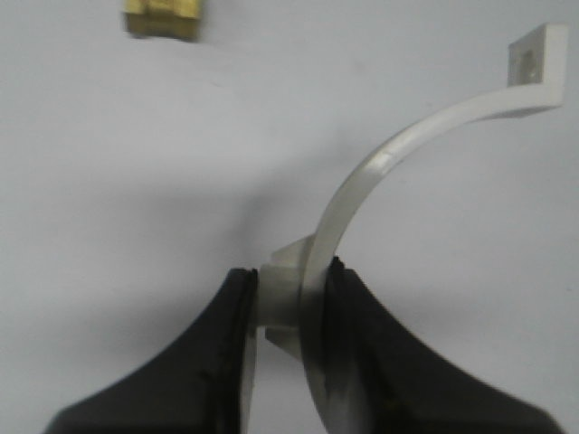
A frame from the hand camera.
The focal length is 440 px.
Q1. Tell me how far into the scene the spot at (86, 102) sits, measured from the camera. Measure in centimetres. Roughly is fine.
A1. 22

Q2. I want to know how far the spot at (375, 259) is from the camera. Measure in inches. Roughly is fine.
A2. 10

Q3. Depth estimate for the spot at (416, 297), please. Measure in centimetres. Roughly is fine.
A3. 25

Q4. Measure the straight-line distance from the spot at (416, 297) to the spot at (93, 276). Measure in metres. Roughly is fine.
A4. 0.17

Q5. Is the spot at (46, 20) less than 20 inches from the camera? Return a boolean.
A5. True

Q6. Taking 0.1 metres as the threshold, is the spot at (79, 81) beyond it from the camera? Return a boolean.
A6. True

